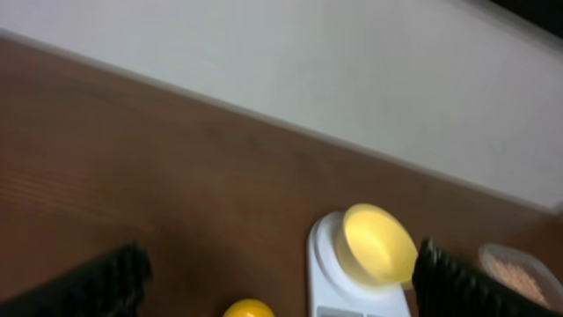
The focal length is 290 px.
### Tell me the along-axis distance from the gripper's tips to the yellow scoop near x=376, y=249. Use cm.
25.7cm

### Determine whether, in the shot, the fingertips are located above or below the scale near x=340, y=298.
Above

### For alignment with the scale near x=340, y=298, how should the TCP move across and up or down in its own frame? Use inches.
3.0in right and 10.2in down

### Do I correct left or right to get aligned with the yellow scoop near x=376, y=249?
Right

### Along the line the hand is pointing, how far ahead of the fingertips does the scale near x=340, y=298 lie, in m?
0.186m

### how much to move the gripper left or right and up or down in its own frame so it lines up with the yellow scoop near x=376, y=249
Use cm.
13.9cm right and 24.2cm down

